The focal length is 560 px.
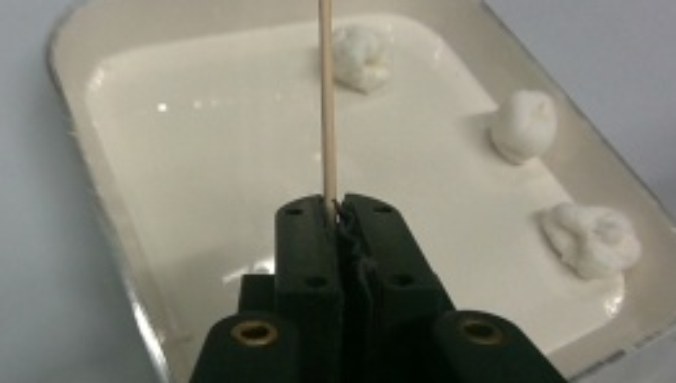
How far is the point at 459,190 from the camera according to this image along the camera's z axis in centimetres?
18.0

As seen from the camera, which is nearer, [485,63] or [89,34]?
[89,34]

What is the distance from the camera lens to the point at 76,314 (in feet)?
0.410

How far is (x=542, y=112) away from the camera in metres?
0.187

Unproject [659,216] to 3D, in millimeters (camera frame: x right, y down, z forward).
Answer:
(93, 8, 174)

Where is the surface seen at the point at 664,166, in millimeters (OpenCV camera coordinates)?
(118, -9, 218)

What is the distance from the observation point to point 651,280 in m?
0.171

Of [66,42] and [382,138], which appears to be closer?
[66,42]

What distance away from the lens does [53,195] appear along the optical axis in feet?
0.462

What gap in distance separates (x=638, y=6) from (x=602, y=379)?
0.197m

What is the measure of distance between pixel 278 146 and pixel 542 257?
8.6 cm

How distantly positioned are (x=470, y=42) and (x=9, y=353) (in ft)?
0.589

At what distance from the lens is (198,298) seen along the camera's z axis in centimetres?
13.5

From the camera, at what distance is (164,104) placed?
0.546 ft

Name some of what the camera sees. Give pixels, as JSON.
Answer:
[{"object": "thin wooden skewer", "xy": [327, 58]}]

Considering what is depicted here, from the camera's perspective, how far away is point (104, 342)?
0.123m

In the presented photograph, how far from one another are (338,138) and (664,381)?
116 mm

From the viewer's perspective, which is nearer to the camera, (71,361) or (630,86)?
(71,361)
